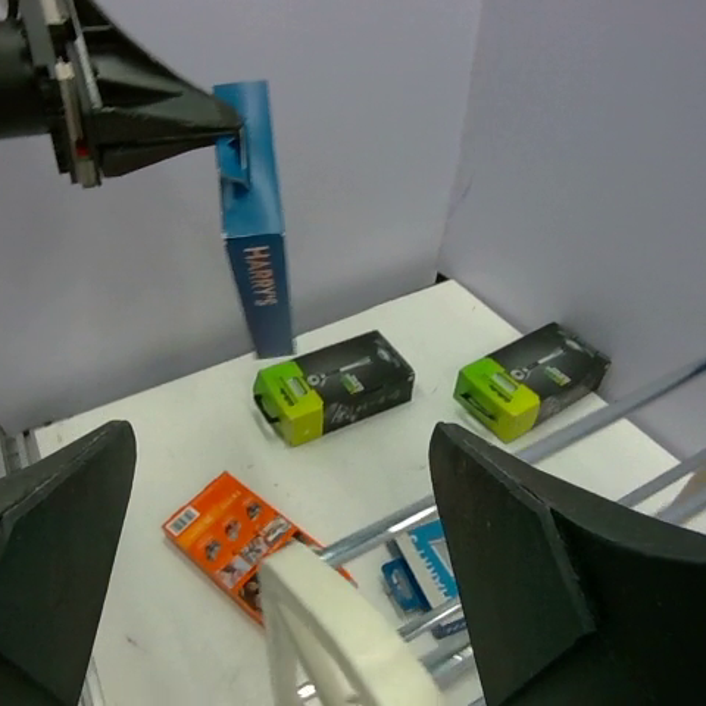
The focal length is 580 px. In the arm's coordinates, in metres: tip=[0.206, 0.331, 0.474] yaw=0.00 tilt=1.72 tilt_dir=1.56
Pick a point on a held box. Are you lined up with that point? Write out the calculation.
Held box: at (255, 236)
Going straight down, the gripper lands at: (286, 580)
Error right in the picture: about -0.013 m
Error up in the picture: about 0.174 m
Picture right, in the arm's axes = (cos(yaw), sin(yaw)) = (cos(0.00), sin(0.00)) = (1.000, 0.000)
Picture up, in the arm's axes = (-sin(yaw), cos(yaw)) = (0.000, 1.000)
Move = error right * picture right + error up * picture up = -0.013 * (1.000, 0.000) + 0.174 * (0.000, 1.000) = (-0.013, 0.174) m
Target = tip + move = (0.206, 0.331) + (-0.013, 0.174) = (0.193, 0.505) m
Distance to move = sqrt((-0.013)^2 + 0.174^2) = 0.174 m
Lined up (within 0.02 m)? 0.174 >= 0.02, so no
